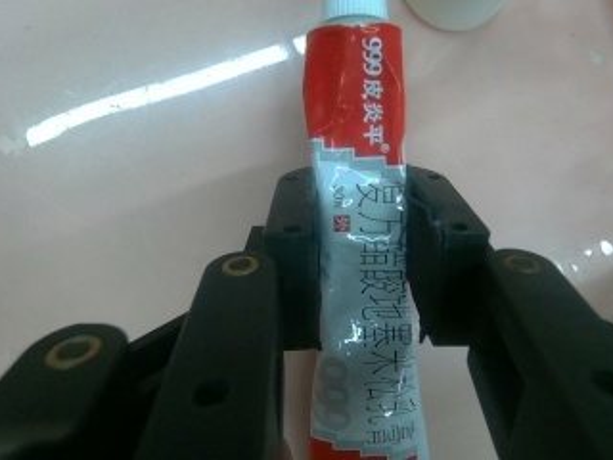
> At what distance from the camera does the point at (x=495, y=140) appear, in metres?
about 0.112 metres
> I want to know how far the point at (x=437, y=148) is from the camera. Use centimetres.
about 11.2 centimetres
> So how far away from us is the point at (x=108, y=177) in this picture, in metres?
about 0.112 metres
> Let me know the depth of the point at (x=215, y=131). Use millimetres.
about 112 millimetres
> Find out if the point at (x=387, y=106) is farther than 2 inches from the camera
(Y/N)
Y
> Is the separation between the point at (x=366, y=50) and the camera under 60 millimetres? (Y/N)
N
